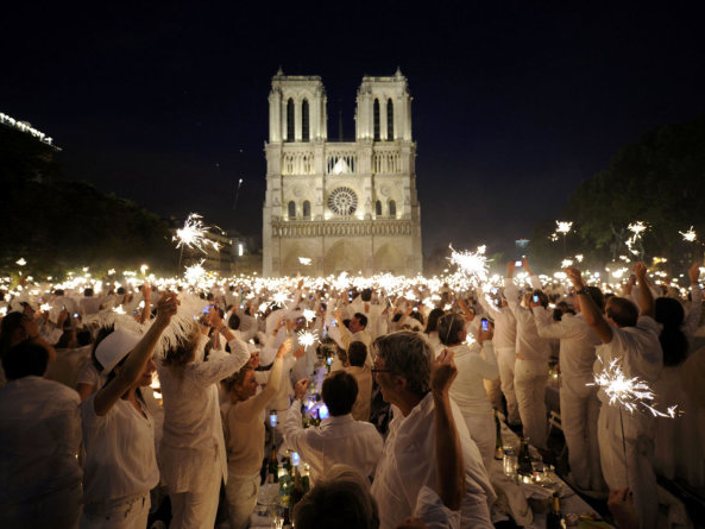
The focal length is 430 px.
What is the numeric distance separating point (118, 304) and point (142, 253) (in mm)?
27578

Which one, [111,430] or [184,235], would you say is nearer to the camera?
[111,430]

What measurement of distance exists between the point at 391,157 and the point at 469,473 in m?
57.5

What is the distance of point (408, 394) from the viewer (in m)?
1.90

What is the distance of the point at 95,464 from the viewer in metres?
2.43

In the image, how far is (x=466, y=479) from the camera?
1677mm

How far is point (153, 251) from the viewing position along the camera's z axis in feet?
126

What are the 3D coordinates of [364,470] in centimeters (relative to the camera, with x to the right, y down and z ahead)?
(7, 119, 250)

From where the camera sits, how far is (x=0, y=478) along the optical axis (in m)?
2.47

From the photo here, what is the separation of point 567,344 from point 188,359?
4.05m

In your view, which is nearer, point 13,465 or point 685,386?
point 13,465

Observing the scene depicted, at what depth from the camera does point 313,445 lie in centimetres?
245

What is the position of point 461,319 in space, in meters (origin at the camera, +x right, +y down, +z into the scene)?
(0.95, 0.47, 3.77)

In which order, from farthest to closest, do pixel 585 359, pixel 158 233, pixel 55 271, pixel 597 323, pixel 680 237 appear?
1. pixel 158 233
2. pixel 680 237
3. pixel 55 271
4. pixel 585 359
5. pixel 597 323

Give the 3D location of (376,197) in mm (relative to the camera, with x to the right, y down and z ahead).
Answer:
(3104, -8810, 56930)

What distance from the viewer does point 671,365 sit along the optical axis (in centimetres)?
451

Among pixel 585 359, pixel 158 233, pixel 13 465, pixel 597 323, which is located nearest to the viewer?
pixel 13 465

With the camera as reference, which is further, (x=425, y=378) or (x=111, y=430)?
(x=111, y=430)

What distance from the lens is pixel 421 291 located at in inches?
721

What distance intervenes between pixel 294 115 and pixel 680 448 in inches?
2268

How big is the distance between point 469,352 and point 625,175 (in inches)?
1159

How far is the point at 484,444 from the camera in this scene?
3947mm

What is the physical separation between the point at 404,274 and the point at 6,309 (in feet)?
159
